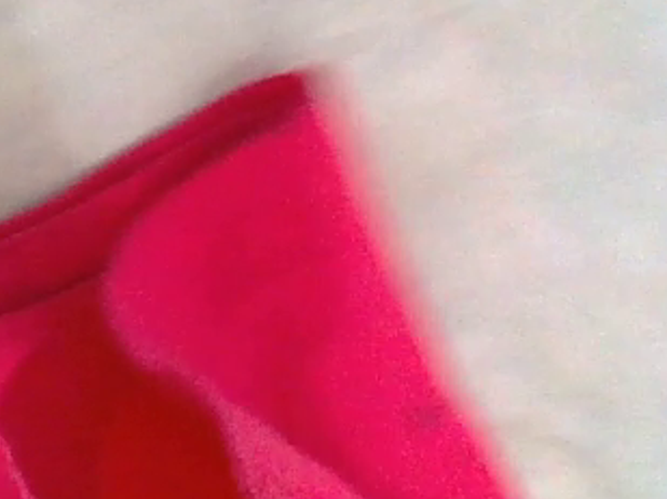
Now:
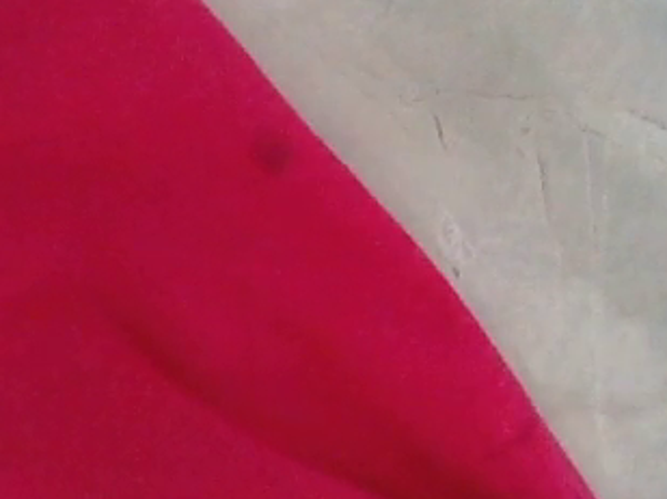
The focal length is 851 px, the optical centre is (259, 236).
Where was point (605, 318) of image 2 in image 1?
[482, 366]
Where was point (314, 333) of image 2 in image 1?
[282, 352]
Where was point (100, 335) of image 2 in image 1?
[113, 327]
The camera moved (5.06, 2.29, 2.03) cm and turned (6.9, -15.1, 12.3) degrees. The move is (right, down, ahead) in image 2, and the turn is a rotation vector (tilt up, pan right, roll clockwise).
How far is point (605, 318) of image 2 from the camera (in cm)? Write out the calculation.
Same point in image 1: (482, 366)
Lens distortion: small
Corrected for the turn = (482, 366) rotated by (-6.9, 15.1, -12.3) degrees = (793, 411)
Parallax in x = 793 − 605 = 188 px
Pixels from centre = 793 − 259 = 534 px
Depth = (focal length × move right − pixels from centre × move ahead) ÷ parallax = (851 × 5.06 − 534 × 2.03) ÷ 188 = (4306.06 − 1084.02) ÷ 188 = 3222.04 ÷ 188 = 17.1 cm
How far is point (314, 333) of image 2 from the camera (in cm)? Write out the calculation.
Same point in image 1: (282, 352)
Lens distortion: small
Corrected for the turn = (282, 352) rotated by (-6.9, 15.1, -12.3) degrees = (554, 433)
Parallax in x = 554 − 314 = 240 px
Pixels from centre = 554 − 259 = 295 px
Depth = (focal length × move right − pixels from centre × move ahead) ÷ parallax = (851 × 5.06 − 295 × 2.03) ÷ 240 = (4306.06 − 598.85) ÷ 240 = 3707.21 ÷ 240 = 15.4 cm
